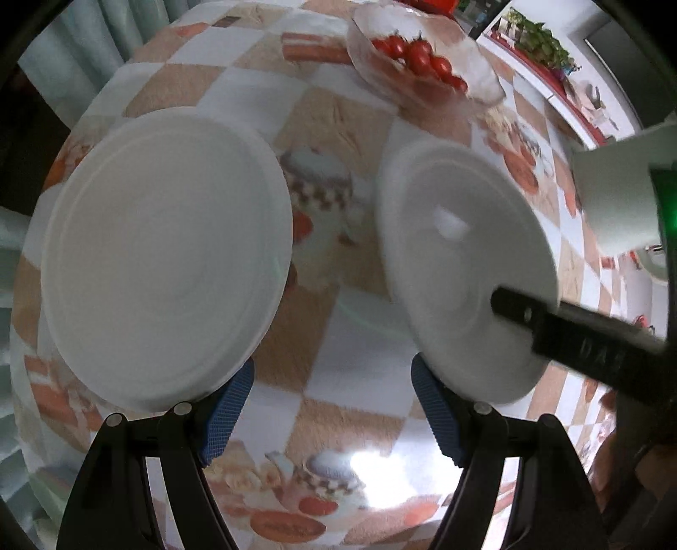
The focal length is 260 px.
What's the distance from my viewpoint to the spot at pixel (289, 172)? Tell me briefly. The depth of the spot at pixel (289, 172) is 12.3cm.
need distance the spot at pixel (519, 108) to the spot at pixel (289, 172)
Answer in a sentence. The segment joining the spot at pixel (519, 108) and the spot at pixel (289, 172) has a length of 26.5cm.
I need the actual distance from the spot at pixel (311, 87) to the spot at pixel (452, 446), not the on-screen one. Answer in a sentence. The Euclidean distance from the spot at pixel (311, 87) to the spot at pixel (452, 446) measures 19.3cm.
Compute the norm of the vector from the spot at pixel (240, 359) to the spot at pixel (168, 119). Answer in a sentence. A straight line from the spot at pixel (240, 359) to the spot at pixel (168, 119) would be 12.2cm long.
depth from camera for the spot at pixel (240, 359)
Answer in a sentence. The range from the camera to the spot at pixel (240, 359) is 8.8cm.
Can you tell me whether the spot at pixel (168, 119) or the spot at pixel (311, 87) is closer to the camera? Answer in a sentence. Comparing how far the spot at pixel (168, 119) and the spot at pixel (311, 87) are from the camera, the nearer is the spot at pixel (168, 119).
